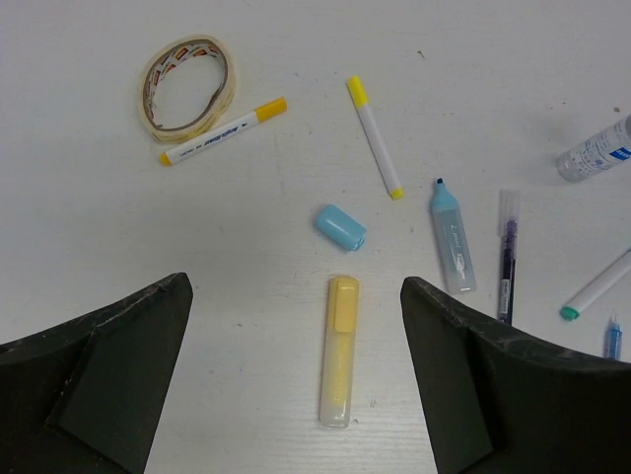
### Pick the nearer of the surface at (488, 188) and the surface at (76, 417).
surface at (76, 417)

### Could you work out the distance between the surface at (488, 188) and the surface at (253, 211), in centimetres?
21.7

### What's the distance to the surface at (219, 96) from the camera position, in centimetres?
33.8

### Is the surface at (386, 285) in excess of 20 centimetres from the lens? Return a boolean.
true

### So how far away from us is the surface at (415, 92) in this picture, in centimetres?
37.2

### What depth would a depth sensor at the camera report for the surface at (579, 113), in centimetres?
38.1

